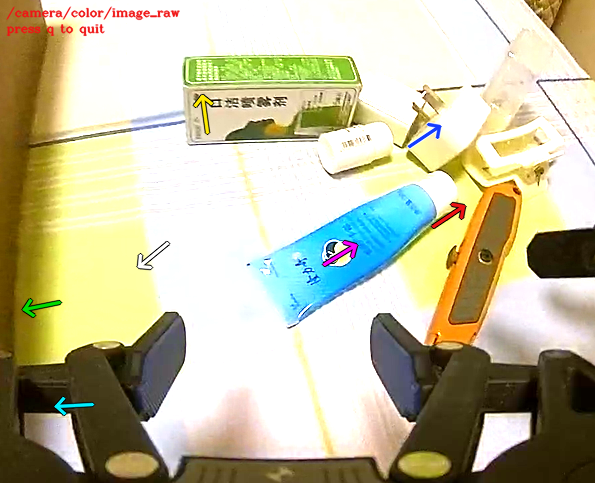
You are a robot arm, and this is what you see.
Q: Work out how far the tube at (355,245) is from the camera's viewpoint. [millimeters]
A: 300
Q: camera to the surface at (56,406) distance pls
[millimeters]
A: 83
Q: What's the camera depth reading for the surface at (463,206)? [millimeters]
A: 339
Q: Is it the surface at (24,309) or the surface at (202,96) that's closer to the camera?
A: surface at (24,309)
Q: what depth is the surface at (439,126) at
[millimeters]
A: 314
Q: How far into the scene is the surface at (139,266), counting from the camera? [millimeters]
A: 284
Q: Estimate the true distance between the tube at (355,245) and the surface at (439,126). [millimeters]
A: 98
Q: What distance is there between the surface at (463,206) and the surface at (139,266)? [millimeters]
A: 221
